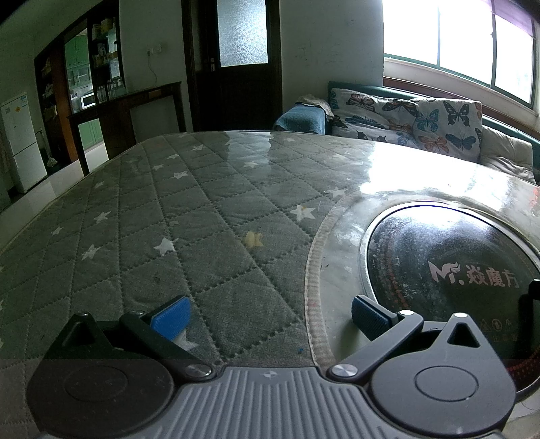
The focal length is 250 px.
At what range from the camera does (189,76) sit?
1.835 m

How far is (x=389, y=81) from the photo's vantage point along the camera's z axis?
1.643m

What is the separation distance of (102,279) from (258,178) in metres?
0.211

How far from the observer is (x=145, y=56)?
5.729ft

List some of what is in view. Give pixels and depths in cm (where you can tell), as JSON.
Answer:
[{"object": "dark door", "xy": [240, 68], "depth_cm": 191.5}, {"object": "bright window", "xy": [473, 44]}, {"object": "white fridge", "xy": [20, 142]}, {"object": "round black hob", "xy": [456, 270], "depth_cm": 17.8}]

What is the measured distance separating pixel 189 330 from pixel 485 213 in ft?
1.206

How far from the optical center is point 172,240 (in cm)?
21.5

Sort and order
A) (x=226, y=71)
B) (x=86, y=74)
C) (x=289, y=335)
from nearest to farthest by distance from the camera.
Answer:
(x=289, y=335) < (x=226, y=71) < (x=86, y=74)

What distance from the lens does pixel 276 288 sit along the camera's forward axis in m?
0.171

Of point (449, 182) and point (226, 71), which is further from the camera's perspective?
point (226, 71)

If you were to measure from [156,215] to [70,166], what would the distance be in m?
4.099

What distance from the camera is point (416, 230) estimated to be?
0.731 feet

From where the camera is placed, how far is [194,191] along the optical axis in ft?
0.939

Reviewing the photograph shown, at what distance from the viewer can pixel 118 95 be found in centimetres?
181.7

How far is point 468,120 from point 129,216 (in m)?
1.980

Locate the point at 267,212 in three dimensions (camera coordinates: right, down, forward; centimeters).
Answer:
(-0.5, -2.4, 24.6)

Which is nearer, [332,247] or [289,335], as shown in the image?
[289,335]

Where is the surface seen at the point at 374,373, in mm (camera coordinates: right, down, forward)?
(29, 39, 61)
